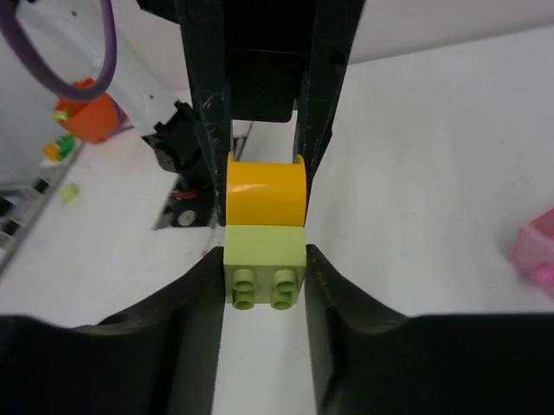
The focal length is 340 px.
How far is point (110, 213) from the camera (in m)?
0.652
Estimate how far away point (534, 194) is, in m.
0.386
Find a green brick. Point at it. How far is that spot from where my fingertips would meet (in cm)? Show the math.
Where the fingertips would meet: pixel (266, 254), depth ≈ 14.9 cm
Green brick: pixel (264, 257), depth ≈ 13.1 cm
Ahead = object depth − fingertip depth = 13.1 − 14.9 = -1.8 cm
Right of the fingertips ≈ 0.0 cm
Down from the fingertips ≈ -0.1 cm
Distance = √(ahead² + right² + down²) = √((-1.8)² + 0.0² + (-0.1)²) = 1.8 cm
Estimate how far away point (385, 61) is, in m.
0.630
